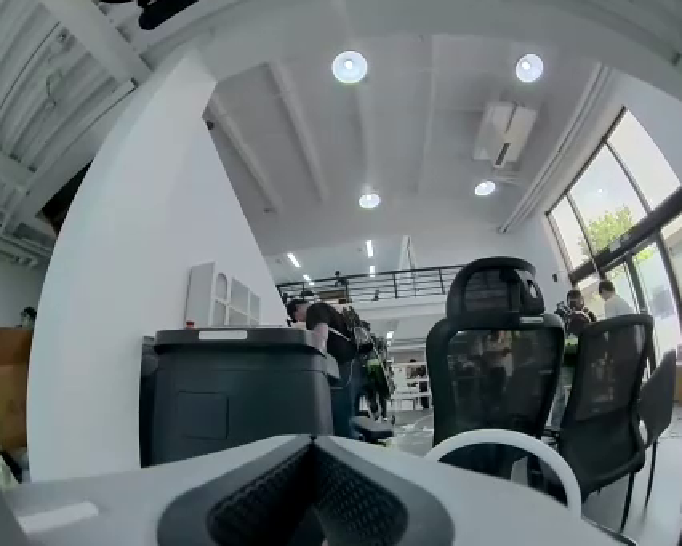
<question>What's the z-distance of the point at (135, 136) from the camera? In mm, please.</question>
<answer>556 millimetres.</answer>
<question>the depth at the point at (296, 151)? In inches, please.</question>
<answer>201.3 inches.</answer>
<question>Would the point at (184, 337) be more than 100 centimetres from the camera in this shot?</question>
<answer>Nope.</answer>
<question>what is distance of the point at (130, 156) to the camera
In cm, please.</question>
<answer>54.0 centimetres.</answer>
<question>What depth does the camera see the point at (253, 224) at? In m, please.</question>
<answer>6.351 metres.</answer>
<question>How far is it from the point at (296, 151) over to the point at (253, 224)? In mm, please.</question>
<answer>2308 millimetres.</answer>
